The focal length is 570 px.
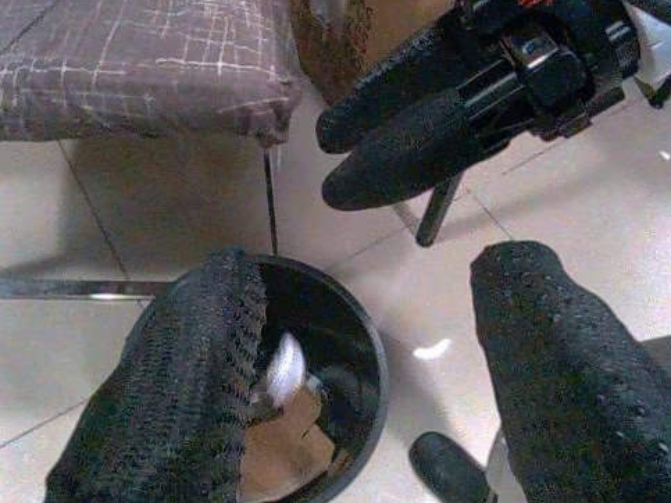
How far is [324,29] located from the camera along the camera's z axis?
89.0 cm

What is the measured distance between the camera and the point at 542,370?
3.00 inches

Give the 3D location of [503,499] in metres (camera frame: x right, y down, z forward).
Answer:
(0.164, 0.242, 0.572)

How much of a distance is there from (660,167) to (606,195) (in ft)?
0.415

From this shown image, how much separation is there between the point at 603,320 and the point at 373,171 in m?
0.104

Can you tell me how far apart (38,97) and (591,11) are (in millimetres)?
434

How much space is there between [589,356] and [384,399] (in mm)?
482

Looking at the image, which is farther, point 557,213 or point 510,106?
point 557,213

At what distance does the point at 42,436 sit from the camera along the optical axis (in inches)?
27.90

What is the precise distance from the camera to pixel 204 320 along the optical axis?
0.076 m

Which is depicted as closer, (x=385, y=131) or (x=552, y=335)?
(x=552, y=335)

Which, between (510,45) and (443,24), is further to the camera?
(443,24)

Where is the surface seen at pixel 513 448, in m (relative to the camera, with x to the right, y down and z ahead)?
(0.027, 0.029, 0.087)

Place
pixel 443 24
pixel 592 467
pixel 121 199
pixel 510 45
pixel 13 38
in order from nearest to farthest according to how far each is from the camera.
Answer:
pixel 592 467, pixel 510 45, pixel 443 24, pixel 13 38, pixel 121 199

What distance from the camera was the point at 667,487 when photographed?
5.9cm

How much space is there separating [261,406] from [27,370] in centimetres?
32.8

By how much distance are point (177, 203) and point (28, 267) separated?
0.232 metres

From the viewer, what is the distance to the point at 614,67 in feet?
0.467

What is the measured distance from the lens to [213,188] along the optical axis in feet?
2.940

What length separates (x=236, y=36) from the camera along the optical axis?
0.476 metres

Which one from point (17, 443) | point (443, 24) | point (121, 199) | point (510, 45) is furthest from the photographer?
point (121, 199)

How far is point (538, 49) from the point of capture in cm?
14.5

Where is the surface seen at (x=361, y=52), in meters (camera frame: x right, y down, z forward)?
(0.039, -0.294, 0.827)
